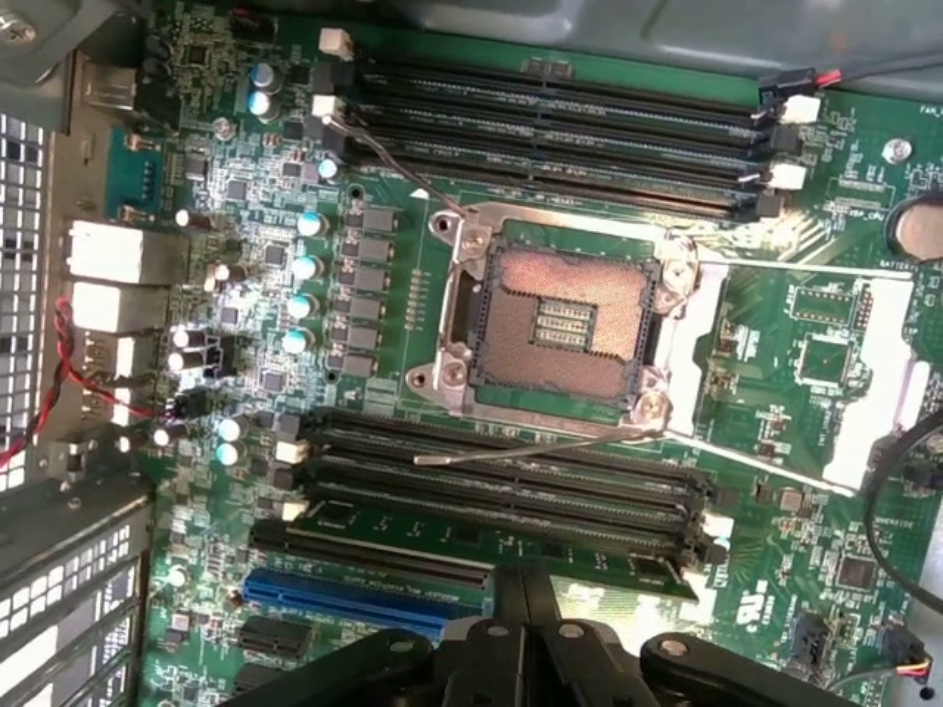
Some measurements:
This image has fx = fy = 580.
Determine if the green motherboard located at (806, 339) sits right or left of the uncovered cpu socket in the picture. Answer in JSON. -> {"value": "right"}
is a 20 cm opening between the fingers too small for the uncovered cpu socket? Answer in JSON. -> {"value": false}
